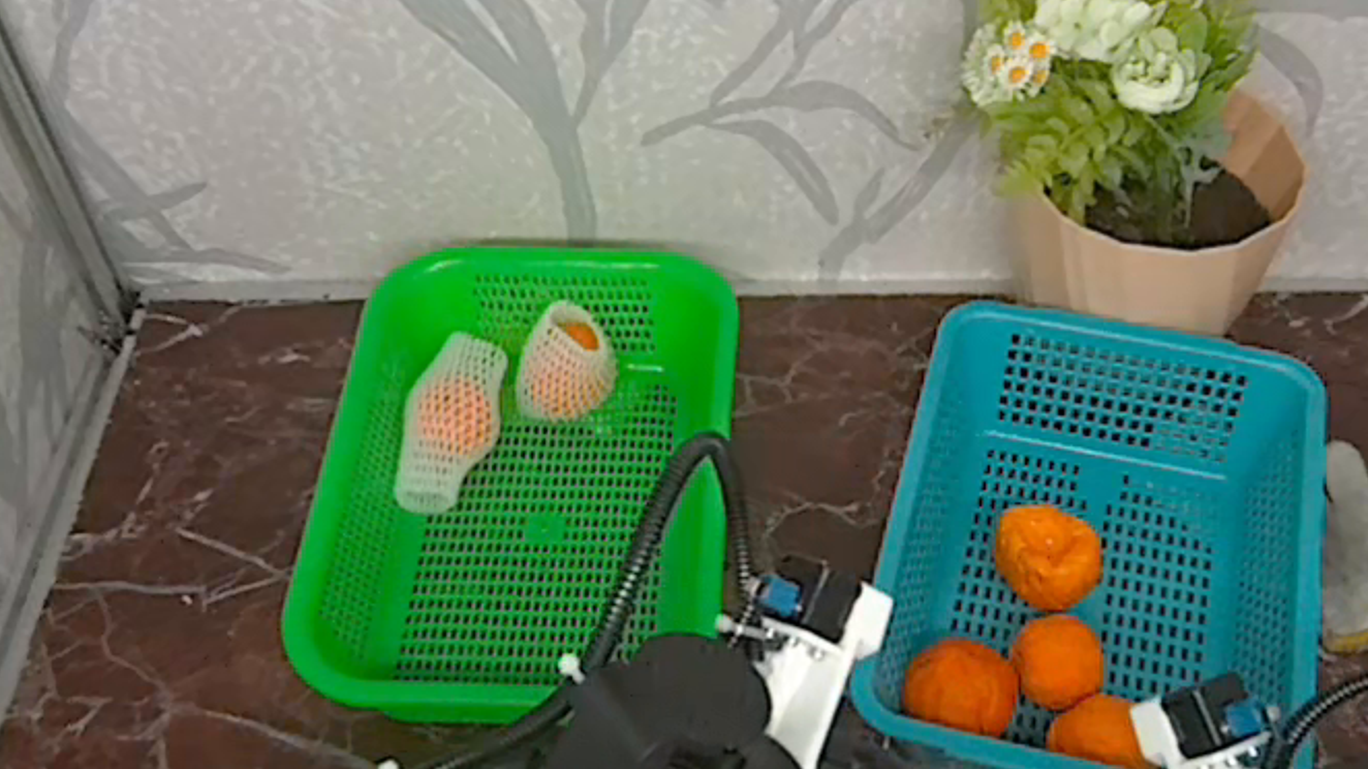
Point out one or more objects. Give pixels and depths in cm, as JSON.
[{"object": "netted orange top left", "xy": [455, 400], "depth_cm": 106.9}]
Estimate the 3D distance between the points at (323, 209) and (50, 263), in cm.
21.3
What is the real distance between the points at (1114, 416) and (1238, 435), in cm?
8.7
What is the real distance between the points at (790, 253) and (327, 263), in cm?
38.3
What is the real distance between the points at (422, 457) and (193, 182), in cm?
32.4
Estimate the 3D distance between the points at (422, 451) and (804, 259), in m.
0.37
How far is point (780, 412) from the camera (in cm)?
115.6
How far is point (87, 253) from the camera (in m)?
1.19
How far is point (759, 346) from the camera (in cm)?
119.9
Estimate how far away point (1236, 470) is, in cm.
108.8
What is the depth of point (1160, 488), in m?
1.11
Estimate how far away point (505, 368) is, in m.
1.12
